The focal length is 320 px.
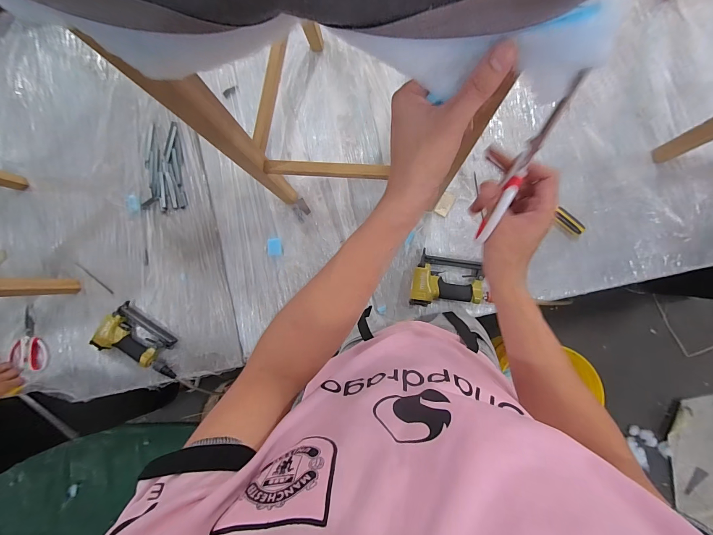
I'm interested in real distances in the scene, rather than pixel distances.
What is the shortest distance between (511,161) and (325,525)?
35.8 cm

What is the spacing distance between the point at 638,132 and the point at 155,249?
126.3cm

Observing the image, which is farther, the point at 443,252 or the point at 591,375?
the point at 591,375

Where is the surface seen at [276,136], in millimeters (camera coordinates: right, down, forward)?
(-213, -349, 840)

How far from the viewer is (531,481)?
0.193 meters

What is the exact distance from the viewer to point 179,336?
0.847m

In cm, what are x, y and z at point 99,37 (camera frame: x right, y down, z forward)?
(-19.9, -17.8, 24.4)

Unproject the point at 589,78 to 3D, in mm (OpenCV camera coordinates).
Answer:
(575, -466, 780)

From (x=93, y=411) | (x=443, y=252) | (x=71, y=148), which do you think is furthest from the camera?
(x=93, y=411)

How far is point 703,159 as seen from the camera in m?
0.740

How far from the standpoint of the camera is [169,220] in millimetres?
864

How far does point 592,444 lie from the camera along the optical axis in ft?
1.053

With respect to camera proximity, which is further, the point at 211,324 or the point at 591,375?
the point at 591,375

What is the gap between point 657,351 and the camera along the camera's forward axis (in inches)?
50.08

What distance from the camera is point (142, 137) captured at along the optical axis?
880 mm

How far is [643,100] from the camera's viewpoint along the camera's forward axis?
77.0 centimetres

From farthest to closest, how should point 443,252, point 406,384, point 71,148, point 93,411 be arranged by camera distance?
point 93,411
point 71,148
point 443,252
point 406,384

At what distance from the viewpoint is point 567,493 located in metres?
0.191

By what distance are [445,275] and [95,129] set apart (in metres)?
1.052

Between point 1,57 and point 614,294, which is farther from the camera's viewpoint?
point 614,294

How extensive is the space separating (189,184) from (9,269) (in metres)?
0.572

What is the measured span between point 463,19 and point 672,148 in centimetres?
83.1

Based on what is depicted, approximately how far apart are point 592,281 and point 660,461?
1079 mm
